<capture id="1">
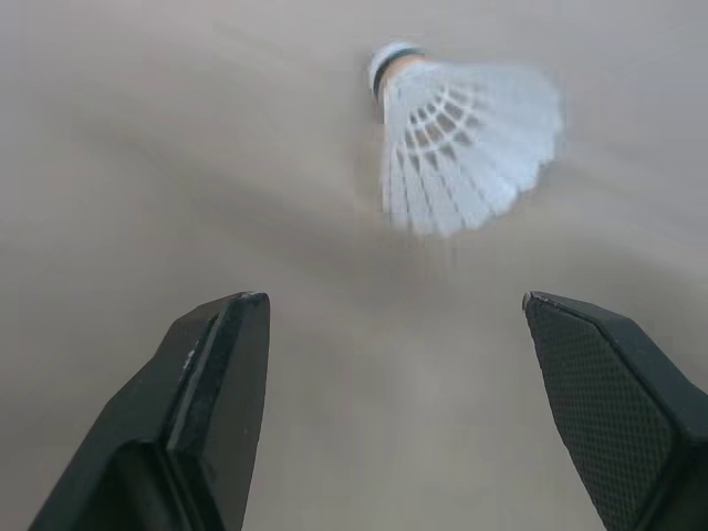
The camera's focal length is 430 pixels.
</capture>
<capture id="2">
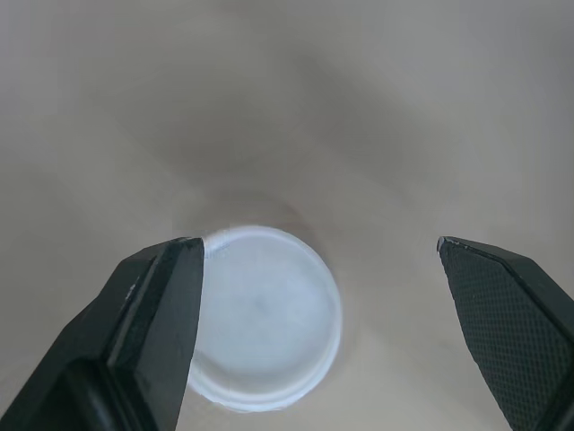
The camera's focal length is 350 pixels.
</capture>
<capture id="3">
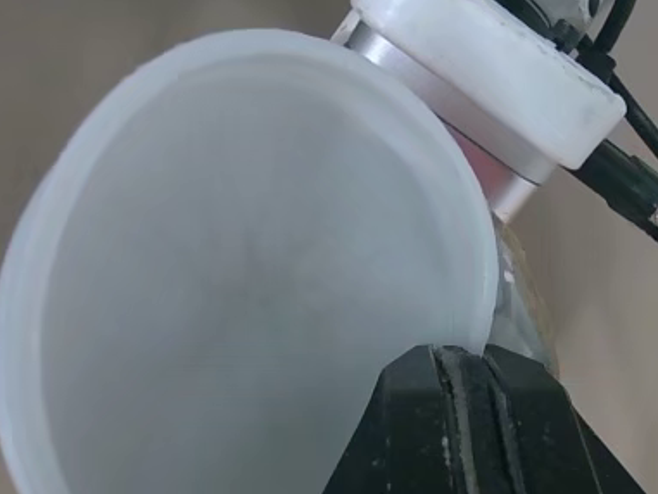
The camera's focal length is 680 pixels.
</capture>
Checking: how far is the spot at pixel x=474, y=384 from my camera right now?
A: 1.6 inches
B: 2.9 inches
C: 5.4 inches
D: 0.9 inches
B

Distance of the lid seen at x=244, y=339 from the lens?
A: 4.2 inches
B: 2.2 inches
A

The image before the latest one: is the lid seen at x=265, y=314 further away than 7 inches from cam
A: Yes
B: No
B

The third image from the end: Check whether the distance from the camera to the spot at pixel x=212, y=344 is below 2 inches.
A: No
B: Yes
A

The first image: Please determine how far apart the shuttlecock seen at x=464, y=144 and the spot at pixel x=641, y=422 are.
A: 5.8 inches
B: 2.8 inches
A

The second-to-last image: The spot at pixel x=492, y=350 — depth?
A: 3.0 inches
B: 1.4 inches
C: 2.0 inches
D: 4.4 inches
A

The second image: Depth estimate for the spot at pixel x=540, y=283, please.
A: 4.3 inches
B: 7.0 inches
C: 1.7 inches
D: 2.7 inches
D

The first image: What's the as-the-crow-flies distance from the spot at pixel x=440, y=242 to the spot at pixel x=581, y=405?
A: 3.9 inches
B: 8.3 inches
A

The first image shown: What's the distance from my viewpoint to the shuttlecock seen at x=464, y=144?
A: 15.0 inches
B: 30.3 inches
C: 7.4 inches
C

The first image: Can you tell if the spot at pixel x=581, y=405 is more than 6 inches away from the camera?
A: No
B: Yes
A

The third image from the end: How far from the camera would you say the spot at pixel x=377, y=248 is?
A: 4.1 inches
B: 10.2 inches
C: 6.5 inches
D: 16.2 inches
C

